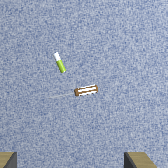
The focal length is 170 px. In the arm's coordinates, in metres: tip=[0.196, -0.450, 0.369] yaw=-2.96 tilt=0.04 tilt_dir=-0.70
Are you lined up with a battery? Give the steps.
Battery: at (59, 62)
Where the gripper would land: (74, 95)
Gap right in the image ≈ -0.039 m
Gap up in the image ≈ 0.082 m
Image right, in the arm's axes = (cos(yaw), sin(yaw)) = (cos(-2.96), sin(-2.96)) = (-0.984, -0.181)
Image up, in the arm's axes = (-sin(yaw), cos(yaw)) = (0.181, -0.984)
Move = gap right × image right + gap up × image up = -0.039 × (-0.984, -0.181) + 0.082 × (0.181, -0.984) = (0.053, -0.074) m
New position = tip + move = (0.196, -0.450) + (0.053, -0.074) = (0.249, -0.524) m
Length of the move = √(0.053² + (-0.074)²) = 0.091 m
Lined up (within 0.02 m)? 0.091 ≥ 0.02, so no
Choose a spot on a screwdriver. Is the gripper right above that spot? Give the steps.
Screwdriver: at (81, 91)
Where the gripper would land: (74, 95)
Gap right in the image ≈ 0.015 m
Gap up in the image ≈ 0.012 m
Image right, in the arm's axes = (cos(yaw), sin(yaw)) = (cos(-2.96), sin(-2.96)) = (-0.984, -0.181)
Image up, in the arm's axes = (-sin(yaw), cos(yaw)) = (0.181, -0.984)
Move = gap right × image right + gap up × image up = 0.015 × (-0.984, -0.181) + 0.012 × (0.181, -0.984) = (-0.013, -0.015) m
New position = tip + move = (0.196, -0.450) + (-0.013, -0.015) = (0.183, -0.465) m
Length of the move = √((-0.013)² + (-0.015)²) = 0.01985 m
Lined up (within 0.02 m)? 0.01985 < 0.02, so yes
